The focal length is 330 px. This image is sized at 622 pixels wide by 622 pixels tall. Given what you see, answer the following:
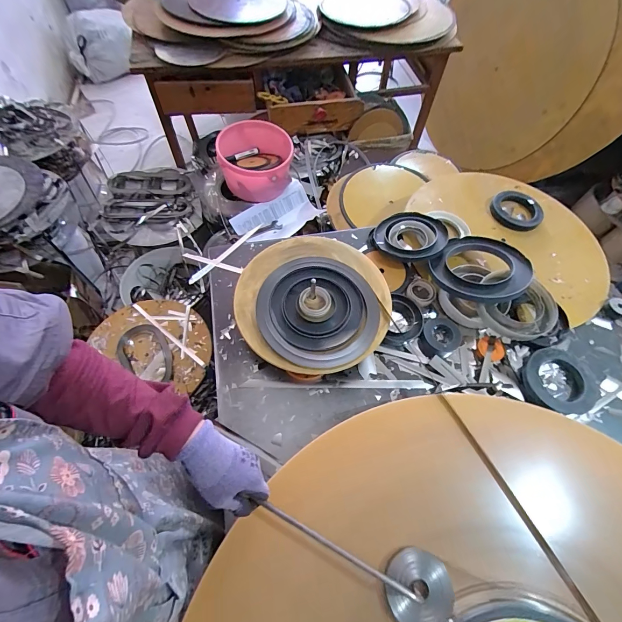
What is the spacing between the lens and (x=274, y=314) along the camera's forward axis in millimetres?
596

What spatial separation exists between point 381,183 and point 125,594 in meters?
1.006

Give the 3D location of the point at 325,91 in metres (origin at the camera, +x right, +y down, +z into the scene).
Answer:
(0.057, -0.850, 1.269)

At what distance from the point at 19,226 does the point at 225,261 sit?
2.650 feet

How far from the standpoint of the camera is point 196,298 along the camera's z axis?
113.3cm

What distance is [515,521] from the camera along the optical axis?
45.8cm

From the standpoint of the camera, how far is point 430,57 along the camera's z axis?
1264 millimetres

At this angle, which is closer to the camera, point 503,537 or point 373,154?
point 503,537

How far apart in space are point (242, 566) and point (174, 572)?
8.3cm

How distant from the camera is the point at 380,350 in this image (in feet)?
2.052

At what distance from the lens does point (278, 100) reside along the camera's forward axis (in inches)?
42.33

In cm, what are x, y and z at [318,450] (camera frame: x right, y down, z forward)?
(1.1, 20.8, 49.1)

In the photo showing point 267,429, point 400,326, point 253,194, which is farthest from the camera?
point 253,194

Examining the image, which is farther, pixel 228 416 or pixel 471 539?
pixel 228 416

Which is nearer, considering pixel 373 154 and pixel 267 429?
pixel 267 429

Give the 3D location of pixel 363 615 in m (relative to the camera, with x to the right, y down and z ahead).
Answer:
(0.064, 0.373, 0.402)

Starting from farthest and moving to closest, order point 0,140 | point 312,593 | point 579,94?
1. point 579,94
2. point 0,140
3. point 312,593

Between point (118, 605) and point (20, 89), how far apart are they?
7.095 ft

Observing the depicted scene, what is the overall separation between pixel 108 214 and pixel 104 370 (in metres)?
1.005

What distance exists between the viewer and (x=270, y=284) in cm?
62.4

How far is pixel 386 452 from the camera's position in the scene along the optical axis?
50.4cm

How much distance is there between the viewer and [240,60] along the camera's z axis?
104.5 cm

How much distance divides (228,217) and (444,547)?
907 mm
